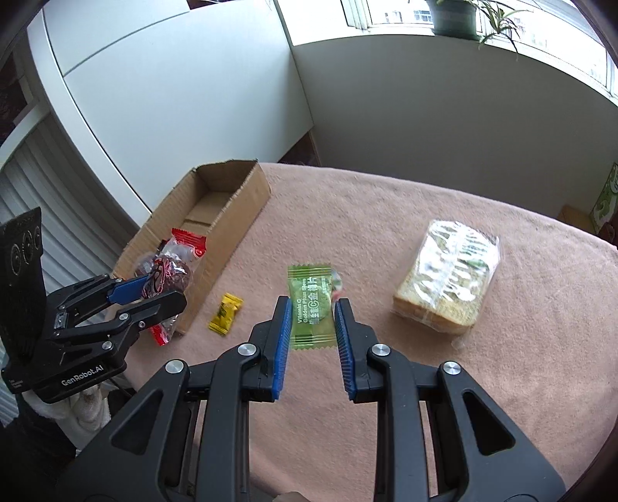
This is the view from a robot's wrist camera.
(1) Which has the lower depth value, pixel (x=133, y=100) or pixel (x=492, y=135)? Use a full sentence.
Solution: Checking pixel (x=133, y=100) against pixel (x=492, y=135), the one with less depth is pixel (x=133, y=100).
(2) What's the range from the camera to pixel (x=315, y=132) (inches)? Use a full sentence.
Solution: The distance between the lens and pixel (x=315, y=132) is 31.9 inches.
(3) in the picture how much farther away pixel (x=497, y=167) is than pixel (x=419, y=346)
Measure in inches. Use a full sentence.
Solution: Compared with pixel (x=419, y=346), pixel (x=497, y=167) is farther from the lens by 13.8 inches.
